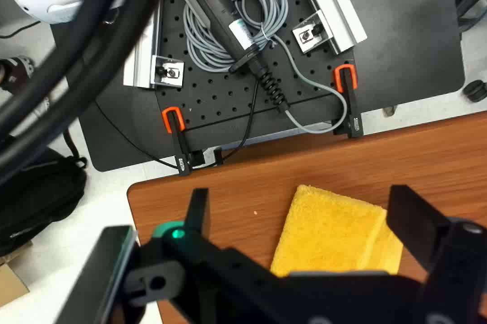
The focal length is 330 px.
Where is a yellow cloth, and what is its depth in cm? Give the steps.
Pixel: (333, 234)
Edge pixels: (283, 227), (401, 260)
Size in pixels = sqrt((401 - 283)**2 + (260 - 227)**2) = 123 px
True size ~ 18.0 cm
Distance from the camera = focal length * true size / size in pixels = 330 * 18.0 / 123 = 48.3 cm
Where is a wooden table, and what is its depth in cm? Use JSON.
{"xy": [473, 166], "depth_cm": 48.7}
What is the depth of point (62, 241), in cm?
144.1
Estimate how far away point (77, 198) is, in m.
1.340
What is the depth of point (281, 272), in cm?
51.2
